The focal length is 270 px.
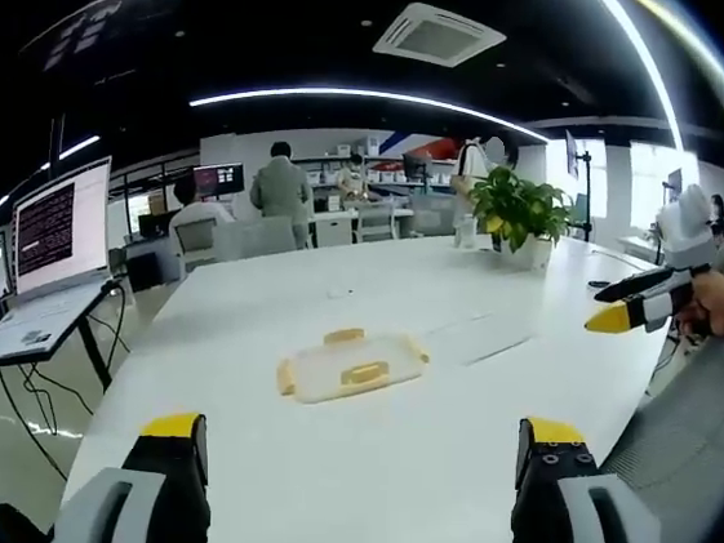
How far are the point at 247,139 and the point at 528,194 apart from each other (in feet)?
20.032

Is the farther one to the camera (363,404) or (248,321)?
(248,321)

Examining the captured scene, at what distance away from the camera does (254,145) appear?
5329 mm

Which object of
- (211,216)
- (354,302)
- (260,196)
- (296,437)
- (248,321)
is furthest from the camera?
(260,196)

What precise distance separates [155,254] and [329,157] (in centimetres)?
423.3

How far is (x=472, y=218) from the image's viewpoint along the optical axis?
1071 mm

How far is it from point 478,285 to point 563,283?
0.987 ft

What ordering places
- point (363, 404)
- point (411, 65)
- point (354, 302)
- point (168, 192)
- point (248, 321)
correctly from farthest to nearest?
1. point (168, 192)
2. point (411, 65)
3. point (354, 302)
4. point (248, 321)
5. point (363, 404)

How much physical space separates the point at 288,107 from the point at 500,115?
471.8cm

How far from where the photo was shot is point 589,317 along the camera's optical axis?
1.412 ft

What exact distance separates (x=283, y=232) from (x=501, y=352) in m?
1.346

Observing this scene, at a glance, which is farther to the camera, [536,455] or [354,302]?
[354,302]

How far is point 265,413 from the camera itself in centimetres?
26.8

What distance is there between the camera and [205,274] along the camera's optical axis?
92.4 centimetres

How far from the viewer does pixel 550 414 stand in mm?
223

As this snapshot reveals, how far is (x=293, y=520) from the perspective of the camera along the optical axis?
0.142m

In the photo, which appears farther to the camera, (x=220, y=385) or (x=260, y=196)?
(x=260, y=196)

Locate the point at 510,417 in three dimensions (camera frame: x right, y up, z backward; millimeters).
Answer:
(164, -158, -236)

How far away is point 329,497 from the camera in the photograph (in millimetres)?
167

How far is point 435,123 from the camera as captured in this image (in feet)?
20.089

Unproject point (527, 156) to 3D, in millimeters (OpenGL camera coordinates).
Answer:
(4283, 3109, -5752)

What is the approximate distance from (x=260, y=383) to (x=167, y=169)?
6531mm

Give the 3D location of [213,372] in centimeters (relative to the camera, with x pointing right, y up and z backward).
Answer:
(-22.1, -14.4, -34.1)
